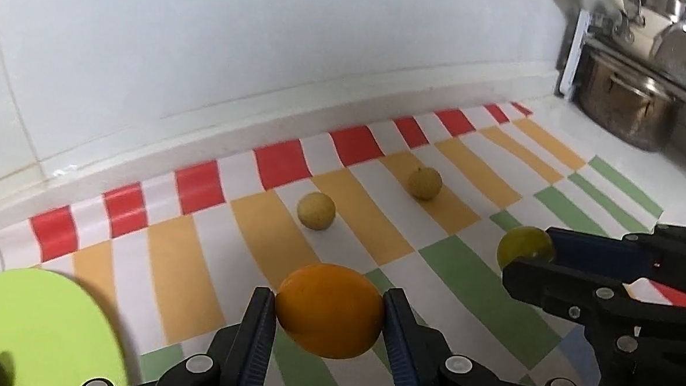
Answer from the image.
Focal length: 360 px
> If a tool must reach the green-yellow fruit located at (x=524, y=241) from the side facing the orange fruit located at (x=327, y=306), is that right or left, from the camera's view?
left
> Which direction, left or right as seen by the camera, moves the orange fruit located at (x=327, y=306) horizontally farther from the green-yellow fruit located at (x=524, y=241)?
left
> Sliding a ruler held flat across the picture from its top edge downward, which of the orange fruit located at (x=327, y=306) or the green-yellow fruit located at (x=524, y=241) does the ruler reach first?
the green-yellow fruit
